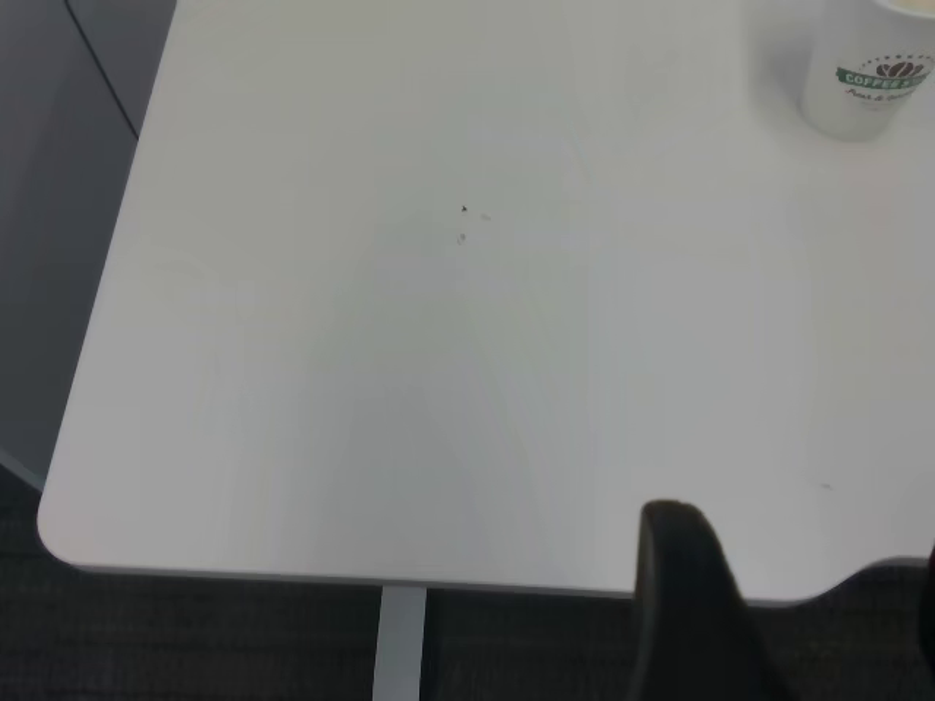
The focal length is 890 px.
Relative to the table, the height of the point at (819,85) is 32 millimeters.
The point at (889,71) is 68 millimeters above the table.
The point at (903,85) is 57 millimeters above the table.
